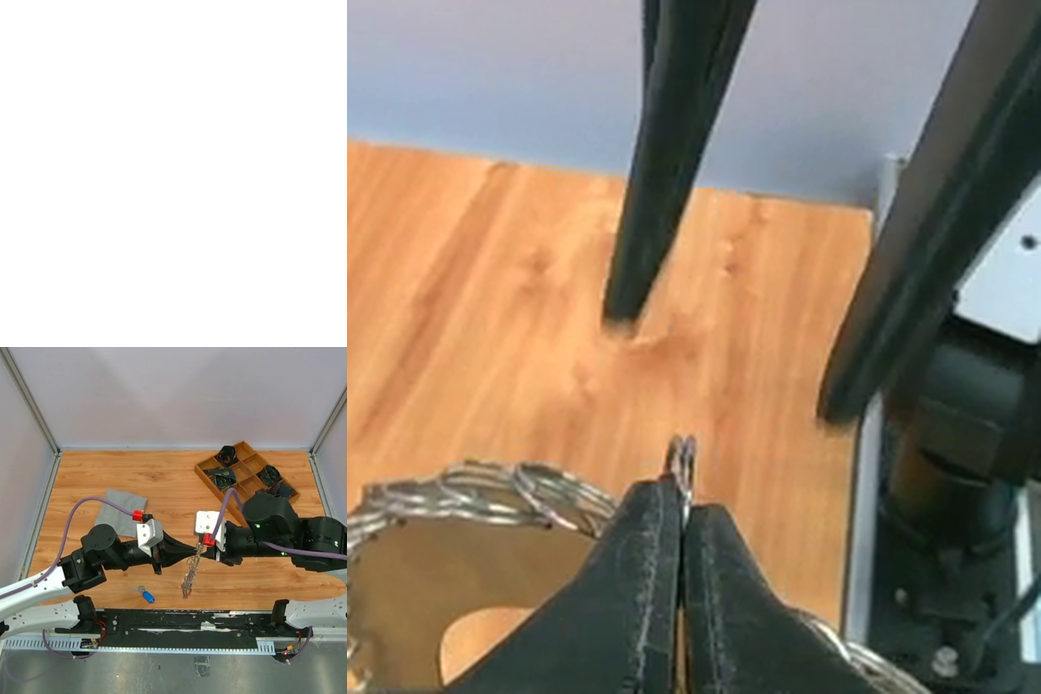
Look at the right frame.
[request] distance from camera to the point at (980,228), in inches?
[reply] Approximately 4.9 inches.
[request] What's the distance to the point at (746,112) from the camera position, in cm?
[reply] It's 77.1 centimetres away.
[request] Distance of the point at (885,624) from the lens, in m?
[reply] Roughly 0.514 metres.
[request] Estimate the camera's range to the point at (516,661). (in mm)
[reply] Estimated at 88 millimetres.
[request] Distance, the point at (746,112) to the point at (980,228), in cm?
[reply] It comes to 66.3 centimetres.
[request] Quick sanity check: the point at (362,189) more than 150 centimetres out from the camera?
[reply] No.
